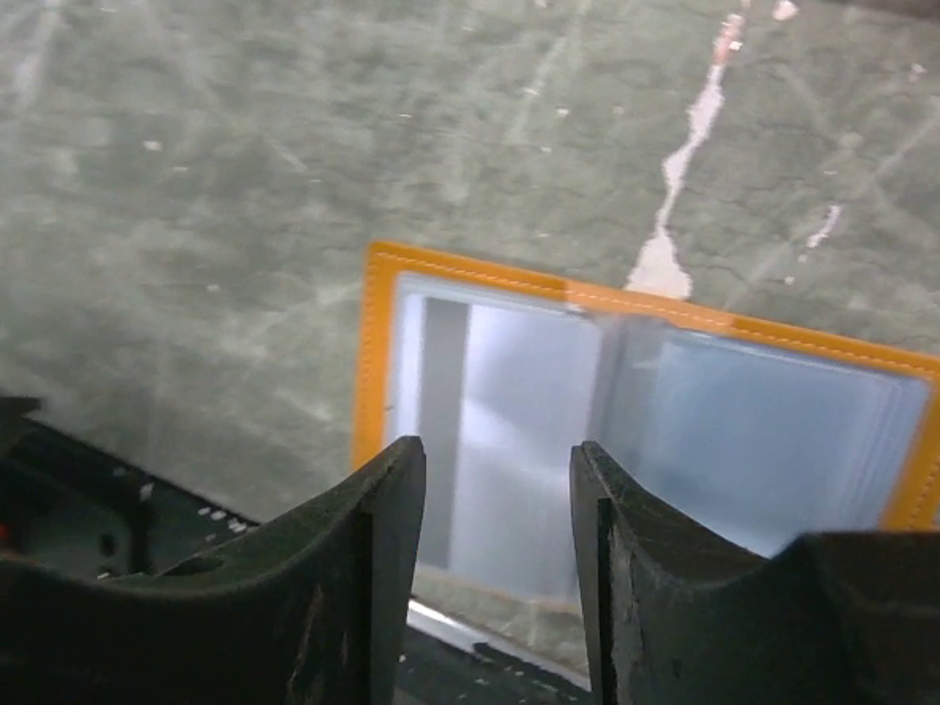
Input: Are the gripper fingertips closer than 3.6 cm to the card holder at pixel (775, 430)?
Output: No.
